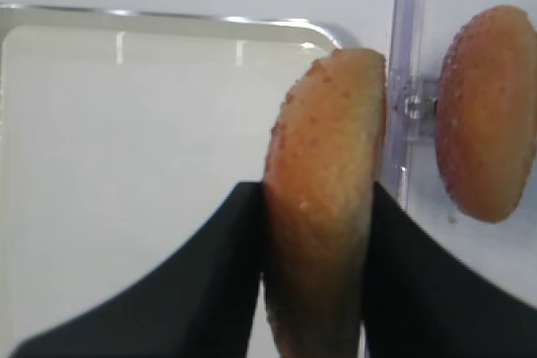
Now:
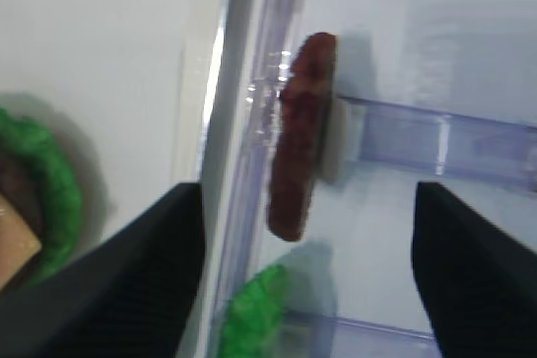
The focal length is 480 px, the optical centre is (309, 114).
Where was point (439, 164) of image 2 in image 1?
out of view
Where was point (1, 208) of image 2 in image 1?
out of view
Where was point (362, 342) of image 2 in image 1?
out of view
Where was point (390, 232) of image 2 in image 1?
out of view
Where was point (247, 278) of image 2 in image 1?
out of view
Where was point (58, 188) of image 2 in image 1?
out of view
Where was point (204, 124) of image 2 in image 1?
out of view
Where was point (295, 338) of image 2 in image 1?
out of view
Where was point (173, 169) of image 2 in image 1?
out of view
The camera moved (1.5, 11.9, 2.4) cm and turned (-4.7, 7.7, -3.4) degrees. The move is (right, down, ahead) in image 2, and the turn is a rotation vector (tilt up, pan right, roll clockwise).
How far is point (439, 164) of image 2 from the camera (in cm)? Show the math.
Match in image 1: out of view, so can't triangulate
Depth ≈ 26.3 cm
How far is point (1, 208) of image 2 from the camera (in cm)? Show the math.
Match in image 1: out of view, so can't triangulate
Depth ≈ 23.2 cm
